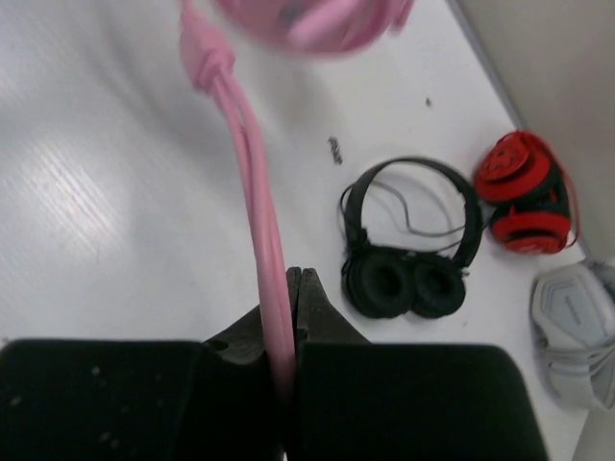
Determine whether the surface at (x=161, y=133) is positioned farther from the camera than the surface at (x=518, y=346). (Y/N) N
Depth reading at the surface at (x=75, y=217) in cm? approx. 26.7cm
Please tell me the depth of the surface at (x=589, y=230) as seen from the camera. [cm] approx. 63.7cm
